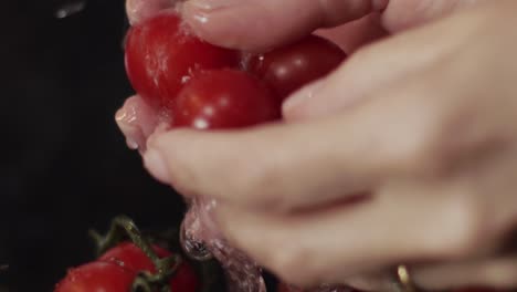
Q: Measure the width of the red cherry tomato at (168, 56) from the image. (in inches) Leave out the unit.
A: 1.1
Q: How far back from the lens is the red cherry tomato at (168, 56)? (in inches) Leave out the unit.
A: 12.1
